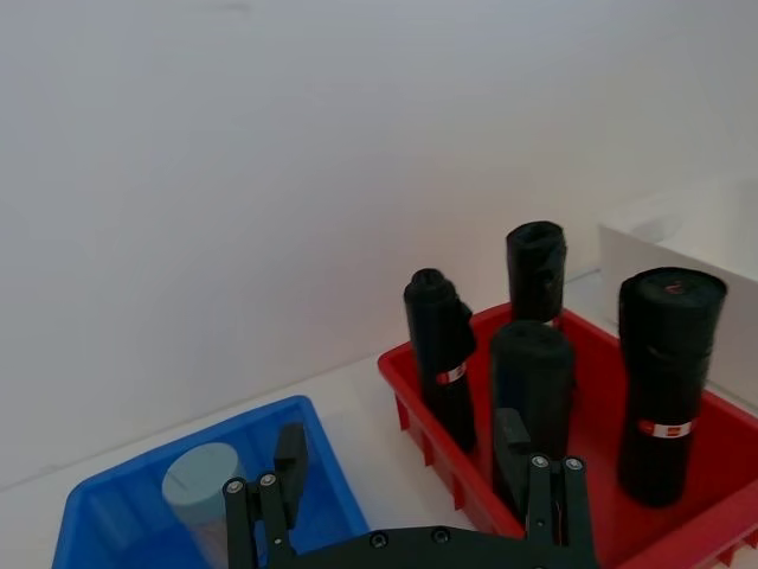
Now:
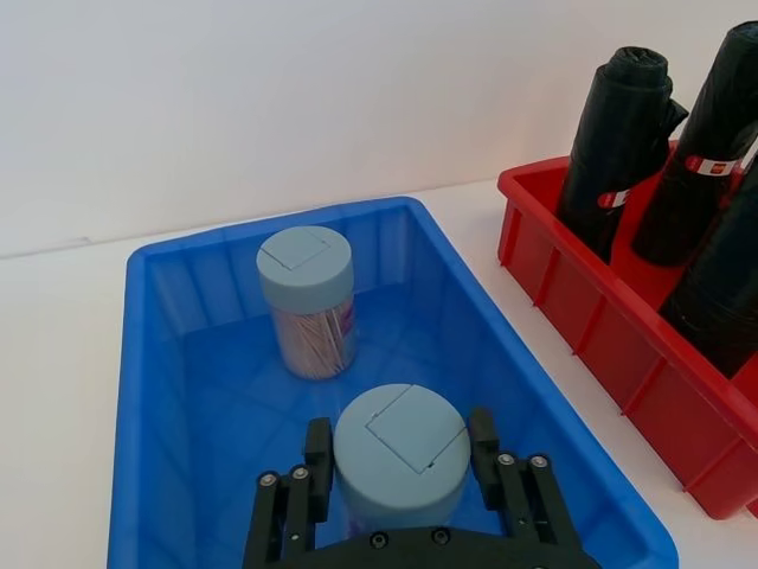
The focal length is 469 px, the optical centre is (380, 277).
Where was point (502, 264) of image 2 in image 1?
[403, 429]
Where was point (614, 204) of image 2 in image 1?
[450, 380]
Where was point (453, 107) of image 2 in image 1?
[349, 298]
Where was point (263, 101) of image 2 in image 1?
[189, 329]
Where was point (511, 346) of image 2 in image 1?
[355, 529]
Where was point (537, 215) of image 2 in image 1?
[403, 393]
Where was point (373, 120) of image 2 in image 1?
[284, 322]
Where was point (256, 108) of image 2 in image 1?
[184, 335]
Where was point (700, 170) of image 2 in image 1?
hidden
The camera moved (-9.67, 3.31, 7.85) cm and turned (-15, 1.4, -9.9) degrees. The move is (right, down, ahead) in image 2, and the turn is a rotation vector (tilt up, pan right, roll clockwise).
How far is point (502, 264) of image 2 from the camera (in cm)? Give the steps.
Same point in image 1: (403, 429)
Lens distortion: small
Without the rotation = (403, 429) rotated by (15, -1.4, 9.9) degrees = (376, 302)
Shift in x = 376 − 502 = -126 px
Pixels from centre = 376 − 380 = -4 px
Depth = (focal length × move right − pixels from centre × move ahead) ÷ shift = (469 × (-9.67) − (-4) × 7.85) ÷ (-126) = (-4535.23 − (-31.4)) ÷ (-126) = -4503.83 ÷ (-126) = 35.7 cm
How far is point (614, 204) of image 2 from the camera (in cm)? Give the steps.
Same point in image 1: (450, 380)
Lens distortion: small
Without the rotation = (450, 380) rotated by (15, -1.4, 9.9) degrees = (429, 265)
Shift in x = 429 − 614 = -185 px
Pixels from centre = 429 − 380 = 49 px
Depth = (focal length × move right − pixels from centre × move ahead) ÷ shift = (469 × (-9.67) − 49 × 7.85) ÷ (-185) = (-4535.23 − 384.65) ÷ (-185) = -4919.88 ÷ (-185) = 26.6 cm
